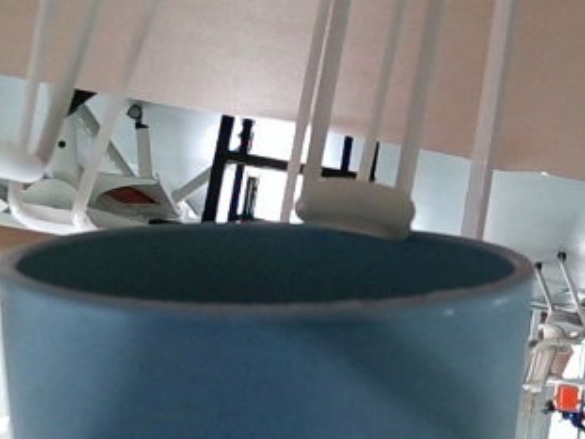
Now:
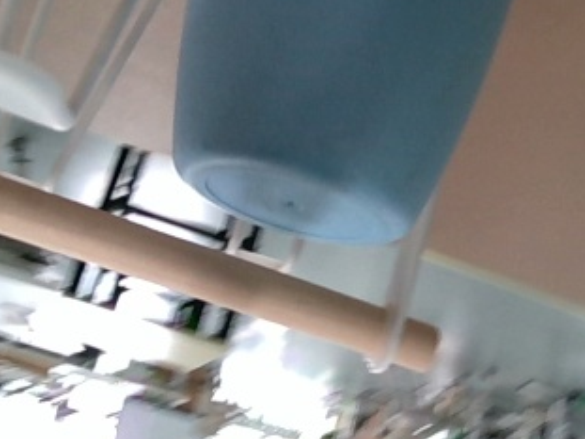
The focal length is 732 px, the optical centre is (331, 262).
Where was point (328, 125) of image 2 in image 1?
moved
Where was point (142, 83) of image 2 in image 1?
[203, 52]
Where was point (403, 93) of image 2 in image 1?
moved
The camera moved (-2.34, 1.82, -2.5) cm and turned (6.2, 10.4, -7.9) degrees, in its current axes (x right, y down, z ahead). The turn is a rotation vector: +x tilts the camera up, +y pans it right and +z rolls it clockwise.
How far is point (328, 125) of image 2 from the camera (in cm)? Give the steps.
In image 1: it moved, so can't triangulate
Estimated depth ≈ 13.1 cm
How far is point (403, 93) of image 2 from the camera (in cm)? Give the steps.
In image 1: it moved, so can't triangulate
Estimated depth ≈ 13.5 cm
